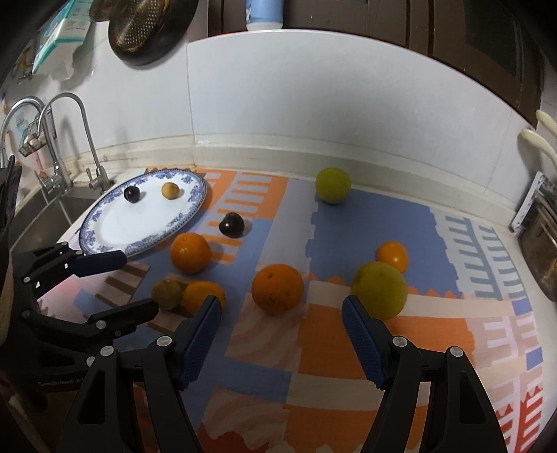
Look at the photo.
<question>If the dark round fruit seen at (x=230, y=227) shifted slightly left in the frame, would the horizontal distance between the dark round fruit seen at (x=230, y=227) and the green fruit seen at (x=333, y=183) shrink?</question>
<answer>no</answer>
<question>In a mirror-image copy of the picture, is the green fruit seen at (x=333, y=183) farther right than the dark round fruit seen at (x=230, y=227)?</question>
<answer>no</answer>
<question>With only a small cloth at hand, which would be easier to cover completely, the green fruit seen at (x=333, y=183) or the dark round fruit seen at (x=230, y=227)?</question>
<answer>the dark round fruit</answer>
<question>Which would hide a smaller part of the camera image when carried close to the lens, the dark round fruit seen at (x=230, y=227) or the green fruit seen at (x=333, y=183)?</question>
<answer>the dark round fruit</answer>
